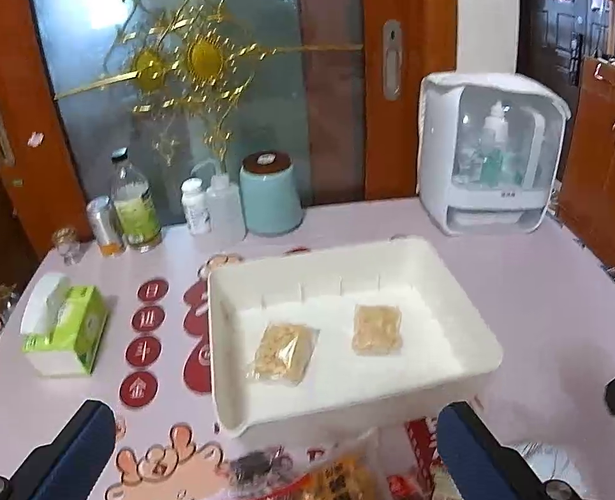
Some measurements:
Pixel (379, 345) is how far from the camera? Answer in metres. 0.492 m
Pixel (204, 184) is how far from the camera? Answer in metres. 0.783 m
Pixel (362, 457) is how far from the camera? Answer in metres. 0.335 m
Pixel (305, 156) is how far from the camera? Answer in metres. 0.821 m
Pixel (34, 463) is how far from the camera? Answer in metres. 0.063 m
Pixel (148, 423) is how far from the camera? Answer in metres. 0.420 m
